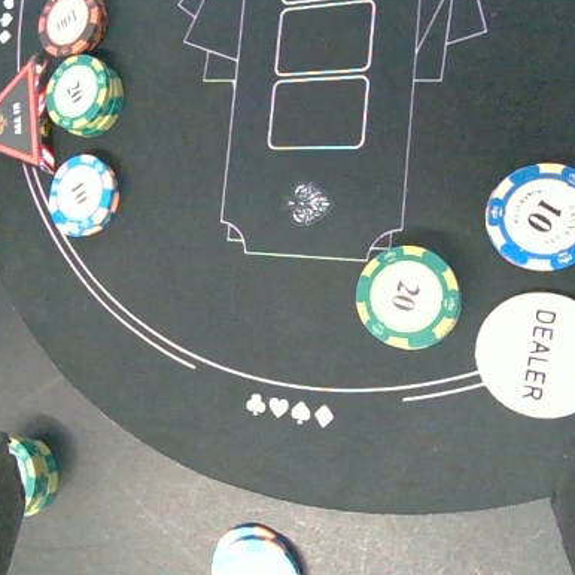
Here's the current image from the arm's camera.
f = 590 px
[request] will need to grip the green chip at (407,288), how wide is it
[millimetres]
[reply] That'd be about 40 mm.
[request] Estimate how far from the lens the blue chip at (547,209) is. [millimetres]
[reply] Looks like 214 mm.
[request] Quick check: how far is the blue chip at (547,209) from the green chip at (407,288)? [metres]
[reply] About 0.059 m, straight-line.
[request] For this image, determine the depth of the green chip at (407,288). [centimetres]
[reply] Its depth is about 22.7 cm.
